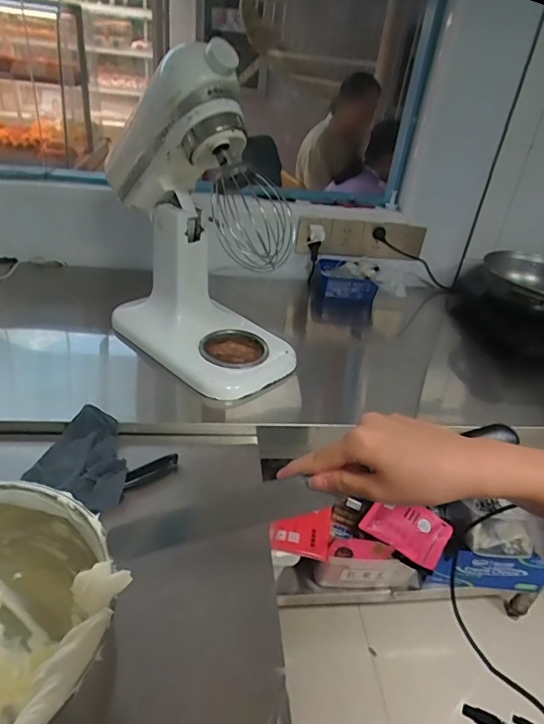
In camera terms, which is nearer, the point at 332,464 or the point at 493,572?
the point at 332,464

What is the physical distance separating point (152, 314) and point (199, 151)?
31.9cm

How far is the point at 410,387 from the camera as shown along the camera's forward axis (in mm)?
1387

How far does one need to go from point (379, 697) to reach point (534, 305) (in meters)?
1.044

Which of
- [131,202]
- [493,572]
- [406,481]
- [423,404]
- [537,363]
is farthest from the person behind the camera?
[423,404]

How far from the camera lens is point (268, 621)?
0.557 metres

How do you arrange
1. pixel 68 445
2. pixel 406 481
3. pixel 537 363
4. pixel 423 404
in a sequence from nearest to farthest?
pixel 406 481, pixel 68 445, pixel 537 363, pixel 423 404

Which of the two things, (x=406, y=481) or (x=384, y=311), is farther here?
(x=384, y=311)

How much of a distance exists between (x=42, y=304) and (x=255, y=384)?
73.3 centimetres

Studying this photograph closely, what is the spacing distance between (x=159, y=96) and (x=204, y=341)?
1.378ft

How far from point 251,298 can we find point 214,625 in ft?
2.971

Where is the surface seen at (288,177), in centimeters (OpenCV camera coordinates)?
(6.7, -76.9, 203.0)

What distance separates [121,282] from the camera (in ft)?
4.327

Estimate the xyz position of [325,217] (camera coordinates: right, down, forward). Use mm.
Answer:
(139, -378, 1274)

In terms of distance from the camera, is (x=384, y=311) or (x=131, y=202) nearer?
(x=131, y=202)

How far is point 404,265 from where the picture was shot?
1.289 meters

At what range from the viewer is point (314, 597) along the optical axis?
126.7 cm

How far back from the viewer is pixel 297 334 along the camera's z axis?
4.456ft

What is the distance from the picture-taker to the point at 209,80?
2.511ft

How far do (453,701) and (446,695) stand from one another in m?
0.020

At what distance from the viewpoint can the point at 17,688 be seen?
0.454 metres

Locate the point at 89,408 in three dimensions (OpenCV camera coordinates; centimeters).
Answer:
(-28.6, 7.3, 76.2)

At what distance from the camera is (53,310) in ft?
4.342
